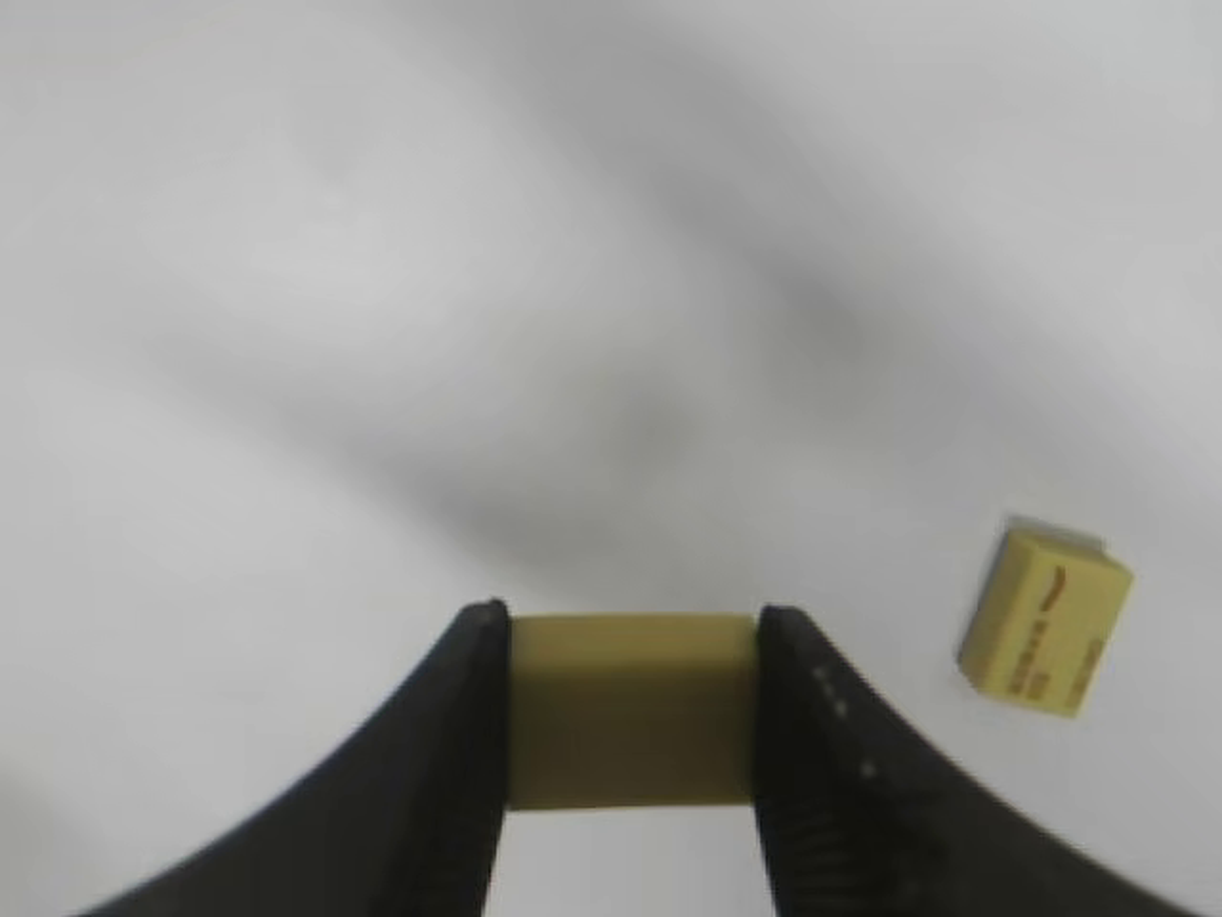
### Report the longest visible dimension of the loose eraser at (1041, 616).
At full length, the loose eraser at (1041, 616) measures close to 3.6 cm.

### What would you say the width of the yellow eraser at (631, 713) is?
The real-world width of the yellow eraser at (631, 713) is close to 2.8 cm.

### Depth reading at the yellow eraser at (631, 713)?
The range from the camera to the yellow eraser at (631, 713) is 11.0 cm.

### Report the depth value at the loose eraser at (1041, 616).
The camera is separated from the loose eraser at (1041, 616) by 18.0 cm.

